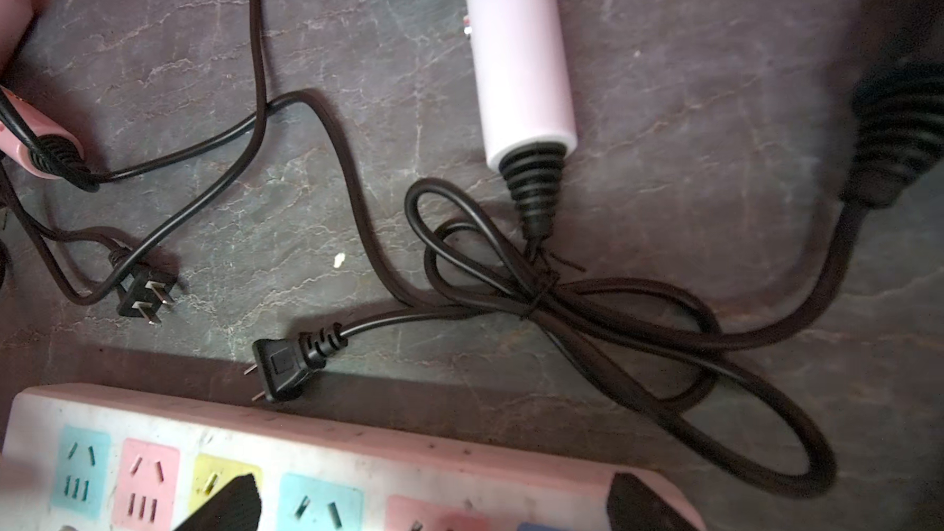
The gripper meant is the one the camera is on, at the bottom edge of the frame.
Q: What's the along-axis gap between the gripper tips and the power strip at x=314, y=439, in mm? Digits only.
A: 33
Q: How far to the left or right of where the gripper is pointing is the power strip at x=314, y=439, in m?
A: left: 0.044
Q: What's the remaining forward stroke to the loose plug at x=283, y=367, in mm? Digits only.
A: 63
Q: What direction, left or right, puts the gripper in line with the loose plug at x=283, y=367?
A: left
